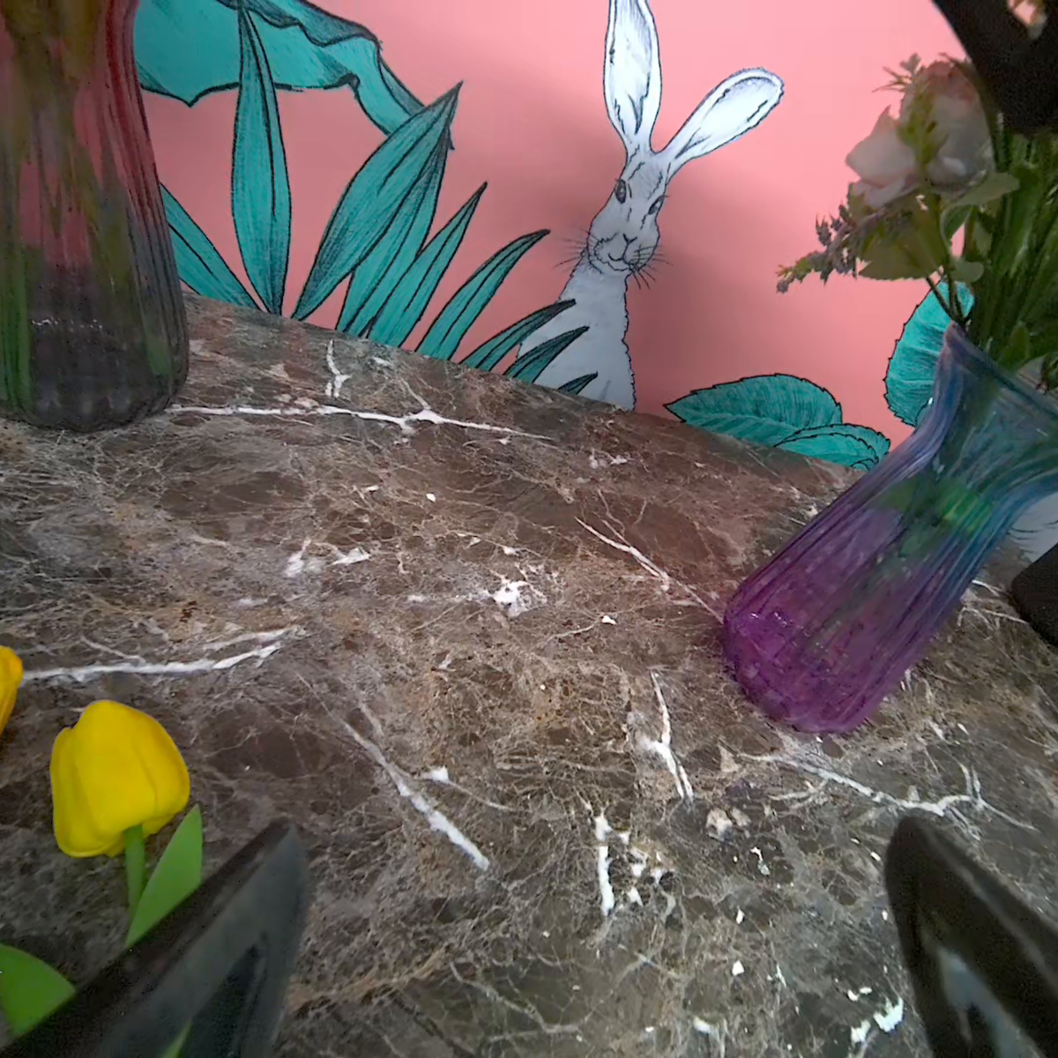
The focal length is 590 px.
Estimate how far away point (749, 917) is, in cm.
27.4
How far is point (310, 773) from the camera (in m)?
0.242
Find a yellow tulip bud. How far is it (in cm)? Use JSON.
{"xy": [115, 769], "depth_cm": 19.0}
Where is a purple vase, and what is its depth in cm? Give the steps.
Position in the image: (838, 614)
Edges: (783, 721), (1046, 396)
Apparent span = sqrt((1046 - 783)**2 + (721 - 396)**2) = 418 px
True span ~ 21.0 cm
Depth = focal length * true span / apparent span = 590 * 21.0 / 418 = 29.6 cm
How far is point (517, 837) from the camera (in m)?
0.257
